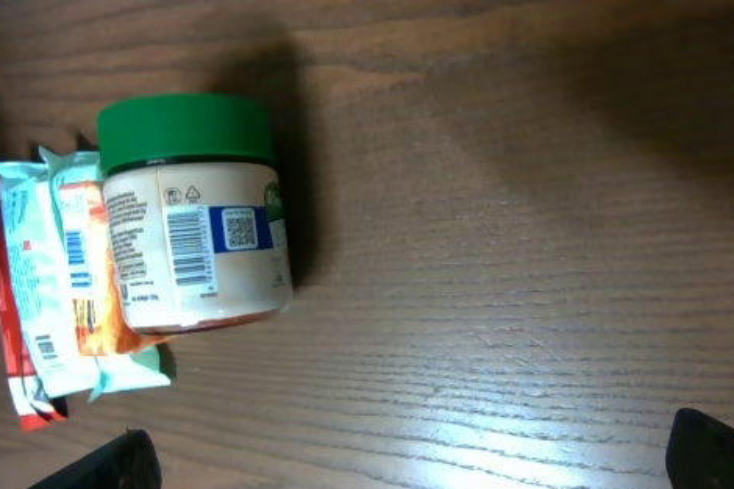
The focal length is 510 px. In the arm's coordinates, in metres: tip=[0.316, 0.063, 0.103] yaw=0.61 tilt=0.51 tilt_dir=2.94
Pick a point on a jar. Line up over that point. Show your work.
Jar: at (191, 188)
Spot straight below the gripper: (506, 348)
Error right in the image ≈ -0.101 m
Error up in the image ≈ 0.061 m
Image right, in the arm's axes = (cos(yaw), sin(yaw)) = (cos(0.61), sin(0.61)) = (0.820, 0.573)
Image up, in the arm's axes = (-sin(yaw), cos(yaw)) = (-0.573, 0.820)
Move = error right * image right + error up * image up = -0.101 * (0.820, 0.573) + 0.061 * (-0.573, 0.820) = (-0.118, -0.008) m
New position = tip + move = (0.316, 0.063) + (-0.118, -0.008) = (0.198, 0.055) m
Distance to move = sqrt((-0.118)^2 + (-0.008)^2) = 0.118 m
Already lined up (within 0.02 m)? 0.118 >= 0.02, so no
